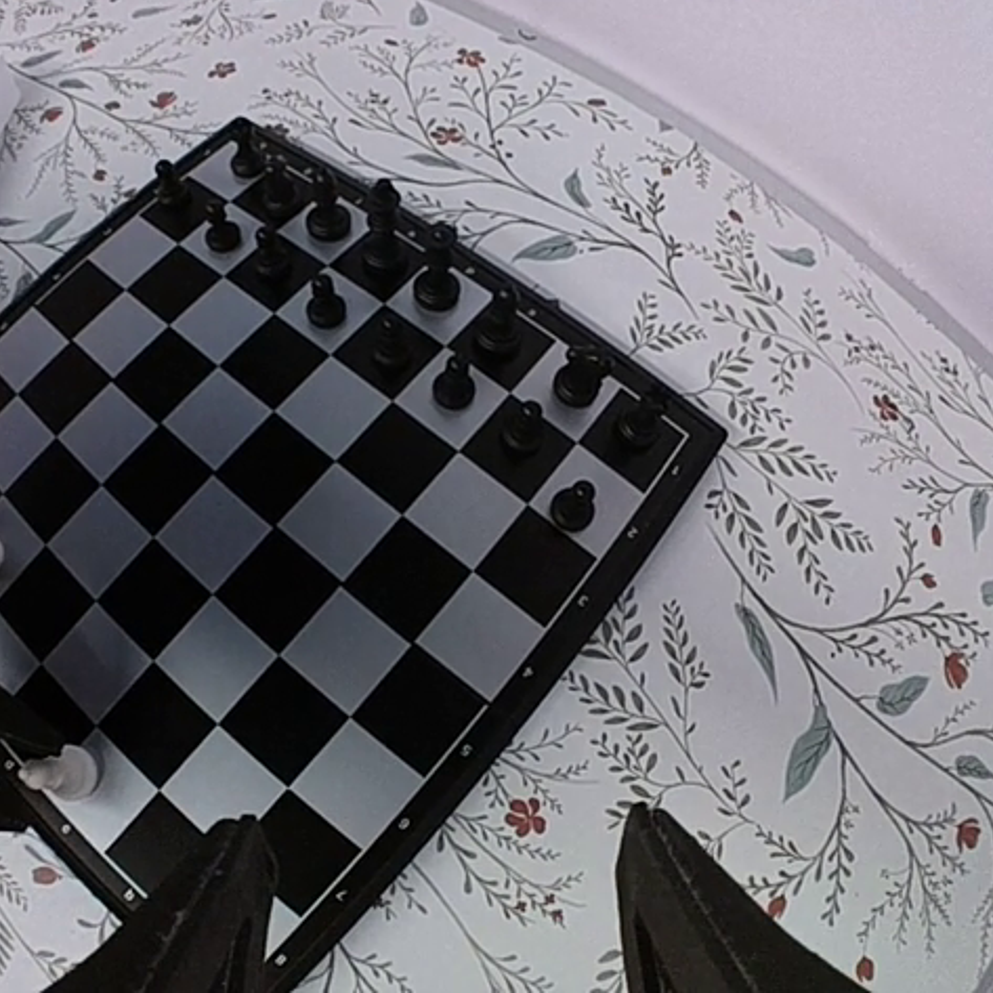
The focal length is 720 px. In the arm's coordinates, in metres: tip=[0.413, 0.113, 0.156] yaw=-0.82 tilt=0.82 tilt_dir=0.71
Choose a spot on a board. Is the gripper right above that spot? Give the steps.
Board: at (290, 588)
Where the gripper would land: (421, 797)
Offset right in the image ≈ -0.043 m
Offset up in the image ≈ 0.069 m
Image right, in the arm's axes = (cos(yaw), sin(yaw)) = (cos(-0.82), sin(-0.82)) = (0.682, -0.731)
Image up, in the arm's axes = (-sin(yaw), cos(yaw)) = (0.731, 0.682)
Move = offset right × image right + offset up × image up = -0.043 × (0.682, -0.731) + 0.069 × (0.731, 0.682) = (0.021, 0.078) m
Goal = tip + move = (0.413, 0.113) + (0.021, 0.078) = (0.434, 0.191) m
Distance to move = √(0.021² + 0.078²) = 0.081 m
Lined up (within 0.02 m)? 0.081 ≥ 0.02, so no
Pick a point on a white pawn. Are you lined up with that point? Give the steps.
White pawn: at (72, 773)
Where the gripper would land: (421, 797)
Offset right in the image ≈ -0.115 m
Offset up in the image ≈ 0.002 m
Image right, in the arm's axes = (cos(yaw), sin(yaw)) = (cos(-0.82), sin(-0.82)) = (0.682, -0.731)
Image up, in the arm's axes = (-sin(yaw), cos(yaw)) = (0.731, 0.682)
Move = offset right × image right + offset up × image up = -0.115 × (0.682, -0.731) + 0.002 × (0.731, 0.682) = (-0.077, 0.085) m
Goal = tip + move = (0.413, 0.113) + (-0.077, 0.085) = (0.336, 0.198) m
Distance to move = √((-0.077)² + 0.085²) = 0.115 m
Lined up (within 0.02 m)? 0.115 ≥ 0.02, so no
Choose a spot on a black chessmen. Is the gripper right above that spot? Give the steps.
Black chessmen: at (328, 217)
Where the gripper would land: (421, 797)
Offset right in the image ≈ -0.037 m
Offset up in the image ≈ 0.226 m
Image right, in the arm's axes = (cos(yaw), sin(yaw)) = (cos(-0.82), sin(-0.82)) = (0.682, -0.731)
Image up, in the arm's axes = (-sin(yaw), cos(yaw)) = (0.731, 0.682)
Move = offset right × image right + offset up × image up = -0.037 × (0.682, -0.731) + 0.226 × (0.731, 0.682) = (0.140, 0.181) m
Goal = tip + move = (0.413, 0.113) + (0.140, 0.181) = (0.553, 0.294) m
Distance to move = √(0.140² + 0.181²) = 0.229 m
Lined up (within 0.02 m)? 0.229 ≥ 0.02, so no
